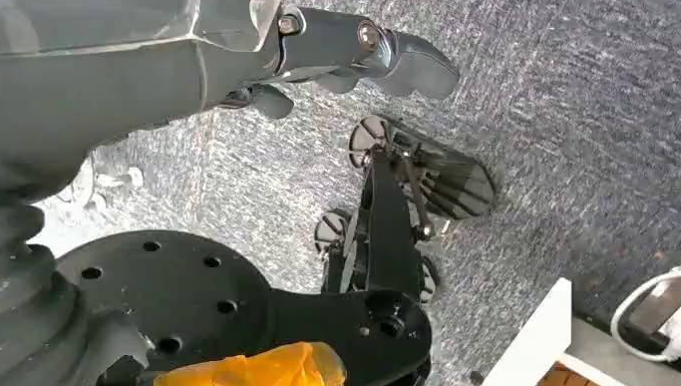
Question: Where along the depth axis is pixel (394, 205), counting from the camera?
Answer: 461 millimeters

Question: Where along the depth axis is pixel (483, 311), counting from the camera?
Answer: 693 millimeters

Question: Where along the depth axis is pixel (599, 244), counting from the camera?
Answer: 576 millimeters

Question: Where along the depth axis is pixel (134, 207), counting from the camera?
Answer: 1085 millimeters

